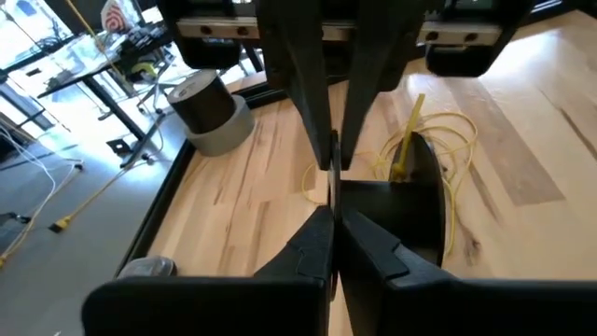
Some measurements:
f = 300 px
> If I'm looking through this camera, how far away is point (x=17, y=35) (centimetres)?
315.9
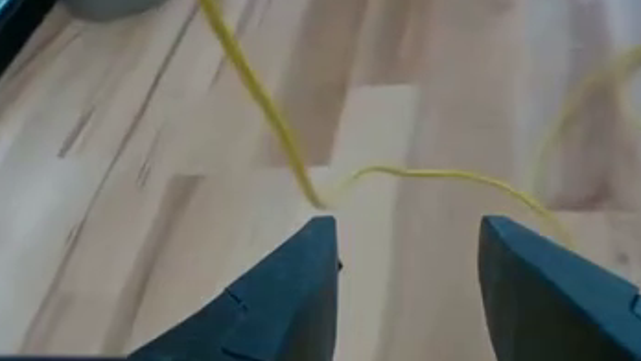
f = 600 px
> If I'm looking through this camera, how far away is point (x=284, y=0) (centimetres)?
40.0
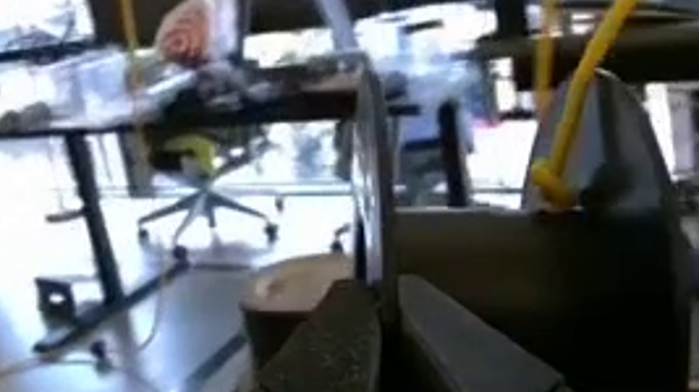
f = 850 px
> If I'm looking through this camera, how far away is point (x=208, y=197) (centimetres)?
376.0
